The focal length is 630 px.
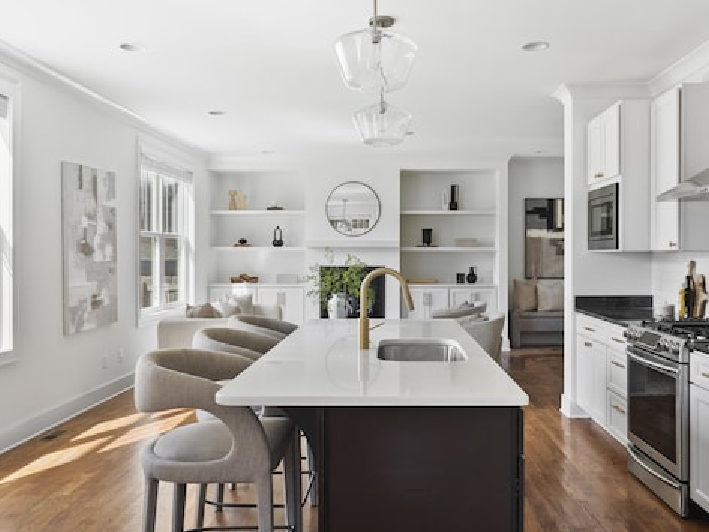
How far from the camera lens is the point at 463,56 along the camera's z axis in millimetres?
4175

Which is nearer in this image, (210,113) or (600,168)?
(600,168)

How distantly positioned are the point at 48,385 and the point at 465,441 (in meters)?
3.86

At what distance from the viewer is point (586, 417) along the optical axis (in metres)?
4.80

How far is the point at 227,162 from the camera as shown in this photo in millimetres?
8743

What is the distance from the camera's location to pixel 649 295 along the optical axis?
4719mm

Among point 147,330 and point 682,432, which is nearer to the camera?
point 682,432

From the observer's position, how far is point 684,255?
14.0 ft

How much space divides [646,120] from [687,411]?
2.10 meters

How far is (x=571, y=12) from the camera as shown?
3.39m

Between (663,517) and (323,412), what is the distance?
6.81 feet

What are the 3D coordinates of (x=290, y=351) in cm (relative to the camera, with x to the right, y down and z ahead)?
(-26, 34, 255)

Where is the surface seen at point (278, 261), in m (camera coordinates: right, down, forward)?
(-1.08, -0.06, 9.09)

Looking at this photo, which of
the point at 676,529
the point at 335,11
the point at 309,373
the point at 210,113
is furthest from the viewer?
the point at 210,113

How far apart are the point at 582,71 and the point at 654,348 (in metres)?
2.19

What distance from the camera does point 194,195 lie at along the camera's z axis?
8.19m

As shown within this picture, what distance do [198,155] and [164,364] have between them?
633 cm

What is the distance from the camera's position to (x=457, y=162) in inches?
332

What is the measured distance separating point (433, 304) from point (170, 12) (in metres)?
5.64

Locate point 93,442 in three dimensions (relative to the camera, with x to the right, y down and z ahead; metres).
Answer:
(-1.74, 1.18, 4.33)

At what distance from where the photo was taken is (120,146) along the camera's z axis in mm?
5934

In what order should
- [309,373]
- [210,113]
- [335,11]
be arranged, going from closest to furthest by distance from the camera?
[309,373] → [335,11] → [210,113]
